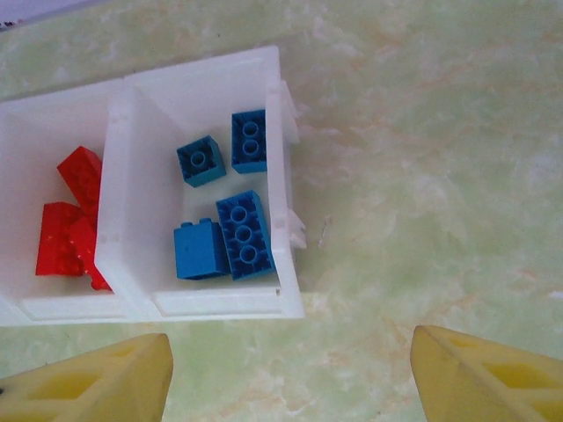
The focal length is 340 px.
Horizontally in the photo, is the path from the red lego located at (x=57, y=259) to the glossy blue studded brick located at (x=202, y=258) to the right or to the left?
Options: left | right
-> right
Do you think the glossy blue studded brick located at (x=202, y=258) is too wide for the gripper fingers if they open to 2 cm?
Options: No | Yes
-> Yes
